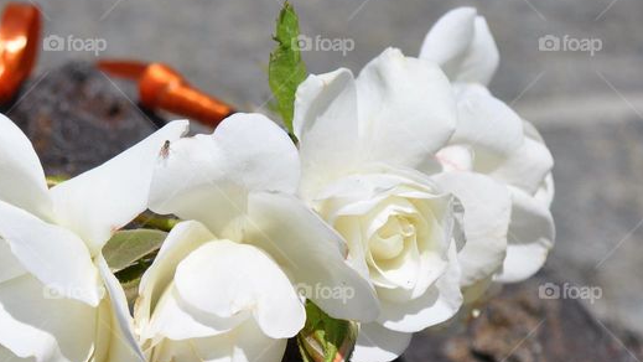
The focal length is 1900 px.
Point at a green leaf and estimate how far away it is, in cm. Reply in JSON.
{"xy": [286, 65], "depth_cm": 44.9}
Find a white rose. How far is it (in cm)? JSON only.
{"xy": [233, 285], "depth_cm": 41.5}
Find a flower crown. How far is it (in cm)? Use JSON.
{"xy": [27, 258], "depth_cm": 40.7}
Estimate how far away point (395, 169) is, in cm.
43.3
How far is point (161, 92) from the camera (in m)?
0.599
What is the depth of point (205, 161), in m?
0.418
